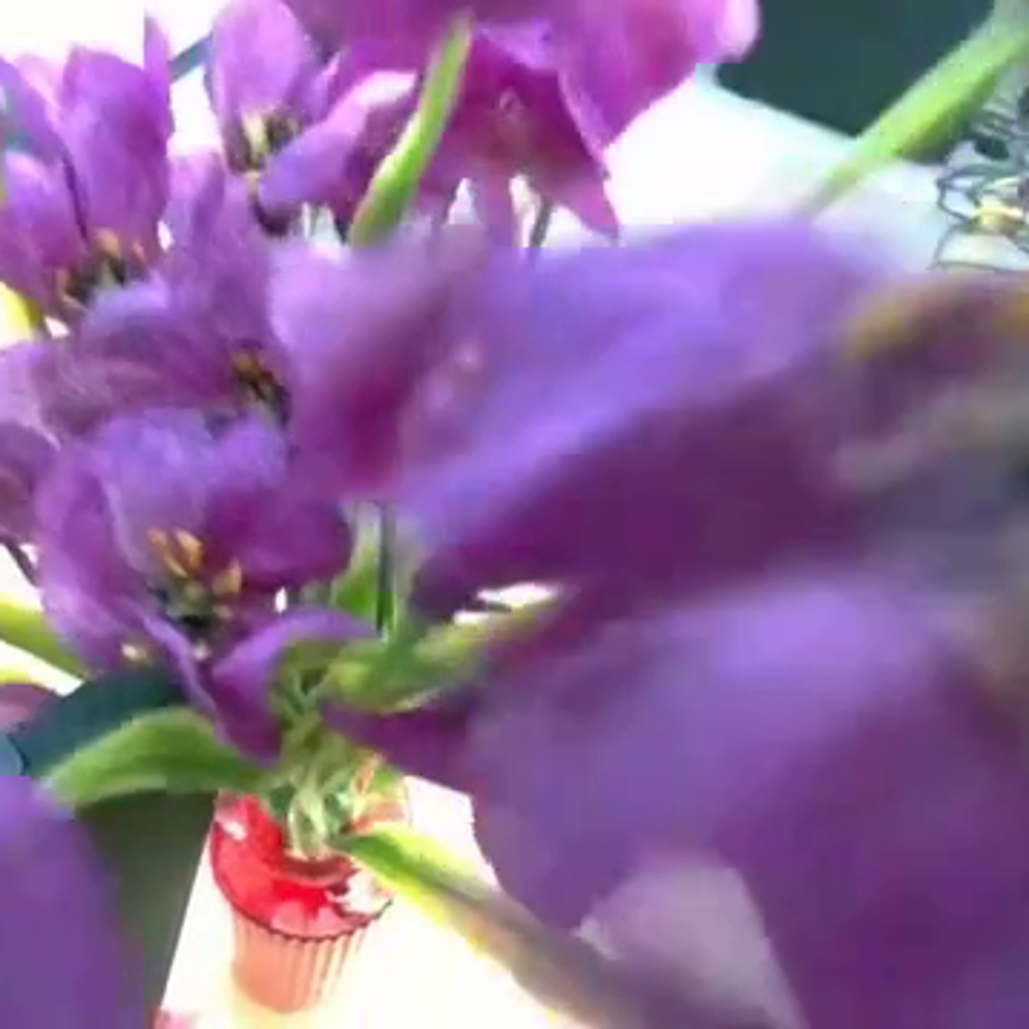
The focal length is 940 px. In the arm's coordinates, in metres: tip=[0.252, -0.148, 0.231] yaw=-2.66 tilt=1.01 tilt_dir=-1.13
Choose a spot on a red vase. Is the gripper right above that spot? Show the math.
Red vase: at (285, 975)
Where the gripper would land: (370, 1001)
Error right in the image: about -0.026 m
Error up in the image: about 0.000 m
Image right, in the arm's axes = (cos(yaw), sin(yaw)) = (cos(-2.66), sin(-2.66)) = (-0.886, -0.463)
Image up, in the arm's axes = (-sin(yaw), cos(yaw)) = (0.463, -0.886)
Move = error right * image right + error up * image up = -0.026 * (-0.886, -0.463) + 0.000 * (0.463, -0.886) = (0.023, 0.012) m
Target = tip + move = (0.252, -0.148) + (0.023, 0.012) = (0.275, -0.136) m
Distance to move = sqrt(0.023^2 + 0.012^2) = 0.026 m
Lined up (within 0.02 m)? 0.026 >= 0.02, so no
